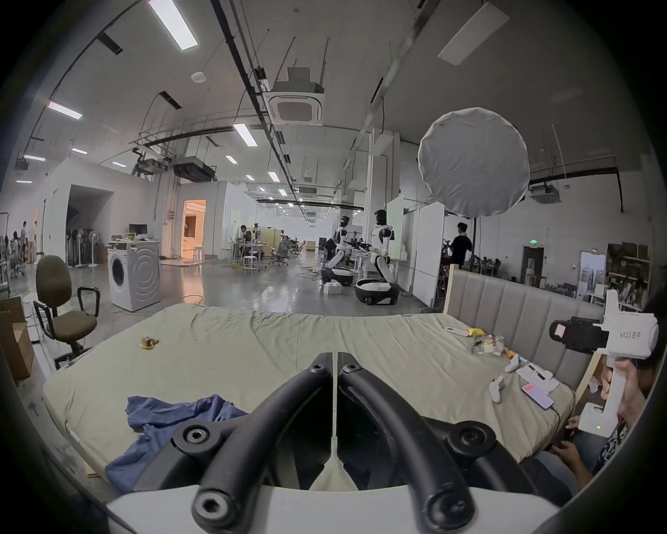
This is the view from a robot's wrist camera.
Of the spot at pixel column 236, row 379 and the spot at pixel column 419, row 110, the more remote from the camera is the spot at pixel column 419, row 110.
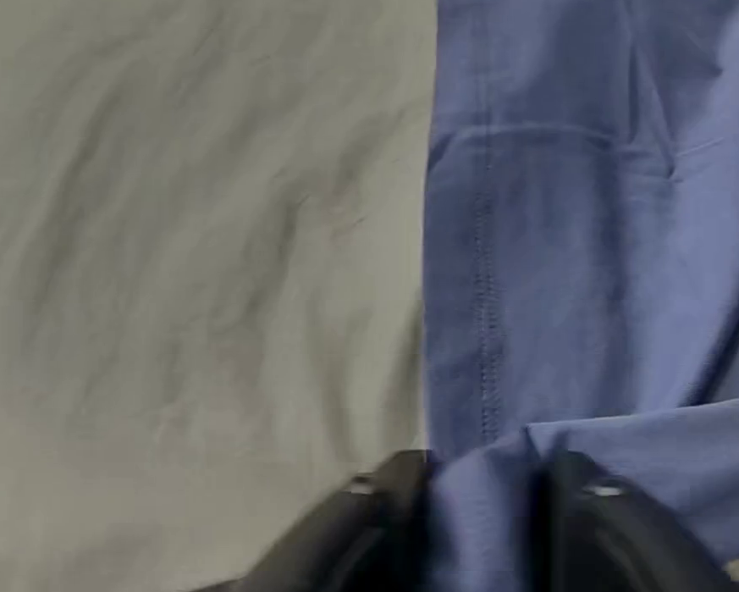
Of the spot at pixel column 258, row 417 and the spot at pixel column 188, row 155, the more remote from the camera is the spot at pixel column 188, row 155.
